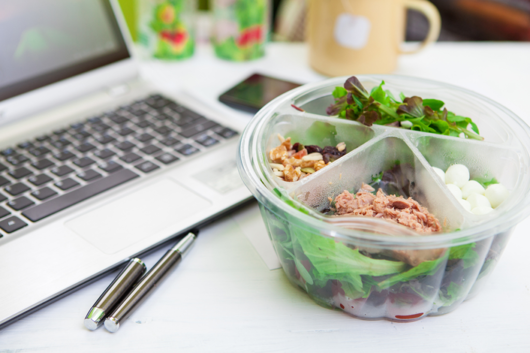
I'd like to know the width of the tea bag tag. In cm, please. Just the number.

3.5

Find the true width of the pen located at (x=149, y=284). In cm, please. Just the number.

1.1

How long is the keyboard key located at (x=78, y=195) in actual size (cm)? Just the number.

9.1

Pick the farther one: the smartphone or the keyboard key located at (x=78, y=195).

smartphone

